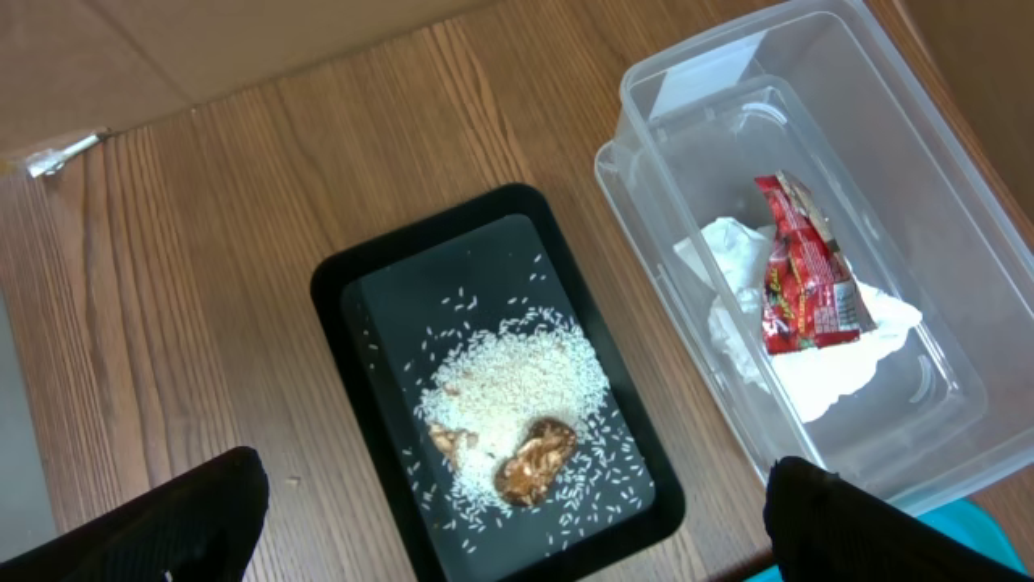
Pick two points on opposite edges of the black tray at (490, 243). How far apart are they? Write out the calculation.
True size ≈ 20.0 cm
Edges: (370, 451), (615, 352)
Size in pixels = sqrt((615 - 370)^2 + (451 - 352)^2) = 264 px
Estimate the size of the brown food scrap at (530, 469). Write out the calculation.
True size ≈ 6.7 cm
Edges: (510, 502), (560, 422)
Size in pixels = sqrt((560 - 510)^2 + (502 - 422)^2) = 94 px
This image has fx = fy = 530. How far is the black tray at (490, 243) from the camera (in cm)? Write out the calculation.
Depth = focal length * true size / size in pixels = 530 * 20.0 / 264 = 40.2 cm
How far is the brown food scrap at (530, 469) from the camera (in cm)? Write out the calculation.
Depth = focal length * true size / size in pixels = 530 * 6.7 / 94 = 37.8 cm
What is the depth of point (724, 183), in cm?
43.9
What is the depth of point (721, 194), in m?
0.437
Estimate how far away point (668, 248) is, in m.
0.416
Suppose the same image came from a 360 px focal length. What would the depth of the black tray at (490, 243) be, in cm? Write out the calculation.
Depth = focal length * true size / size in pixels = 360 * 20.0 / 264 = 27.3 cm
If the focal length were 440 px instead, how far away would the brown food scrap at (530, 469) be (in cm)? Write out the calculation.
Depth = focal length * true size / size in pixels = 440 * 6.7 / 94 = 31.4 cm
